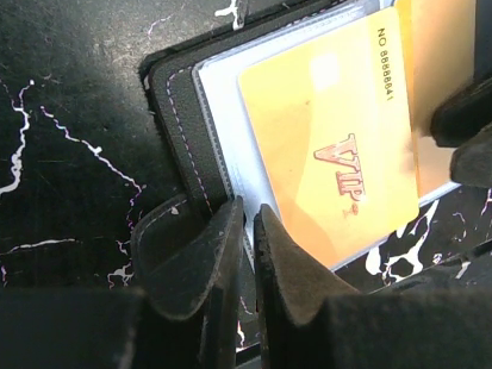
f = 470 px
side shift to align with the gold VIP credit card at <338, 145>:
right: 3 cm
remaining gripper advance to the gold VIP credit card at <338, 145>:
2 cm
